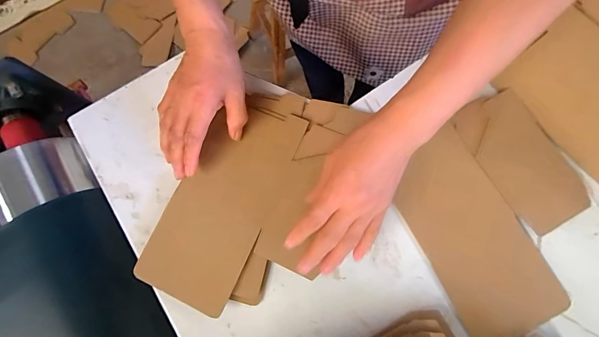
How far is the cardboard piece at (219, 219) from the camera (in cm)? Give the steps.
Opposite edges: (279, 101), (174, 298)
Actual size ≈ 26.5 cm
Size in pixels = √((279 - 174)² + (298 - 101)²) = 223 px
Focal length ≈ 330 px
Distance from the camera = focal length × actual size / size in pixels = 330 × 26.5 / 223 = 39.2 cm
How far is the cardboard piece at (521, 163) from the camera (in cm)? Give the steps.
Opposite edges: (476, 100), (568, 220)
Actual size ≈ 18.0 cm
Size in pixels = √((568 - 476)² + (220 - 100)²) = 151 px
Distance from the camera = focal length × actual size / size in pixels = 330 × 18.0 / 151 = 39.3 cm
